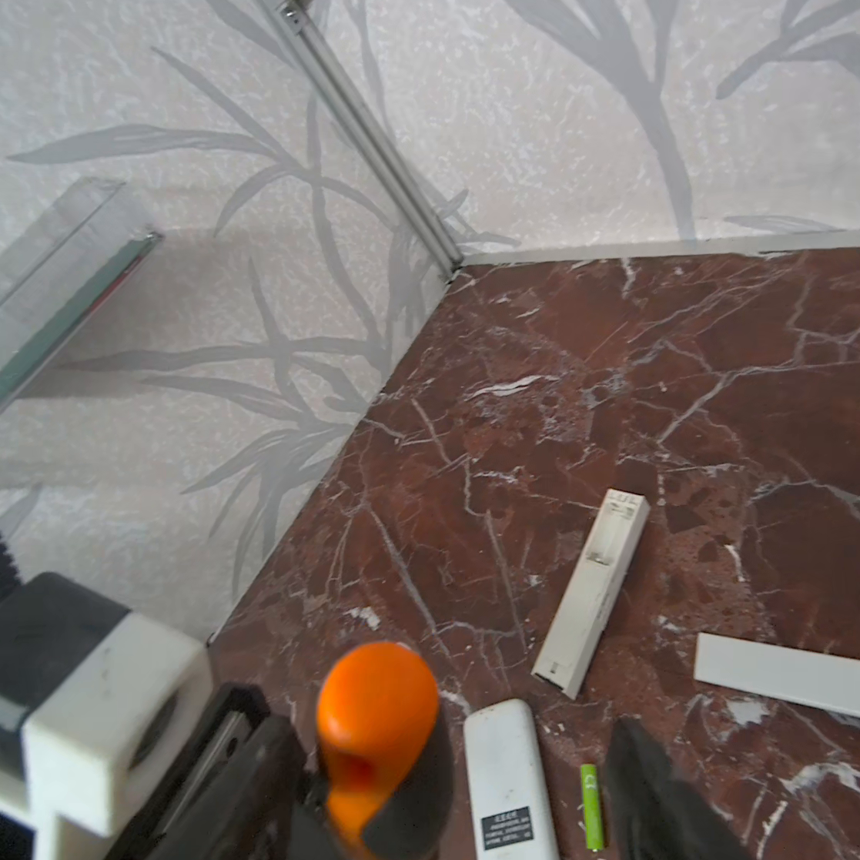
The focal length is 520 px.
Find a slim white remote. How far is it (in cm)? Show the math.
Pixel: (510, 820)
Edge pixels: (472, 812), (548, 798)
Span in pixels = sqrt((548 - 472)^2 + (812 - 798)^2) = 77 px
Actual span: about 5.5 cm
Distance from the camera = focal length * actual span / span in pixels = 520 * 5.5 / 77 = 37.1 cm
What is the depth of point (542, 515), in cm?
48.0
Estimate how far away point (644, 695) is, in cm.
35.4
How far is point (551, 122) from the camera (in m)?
0.568
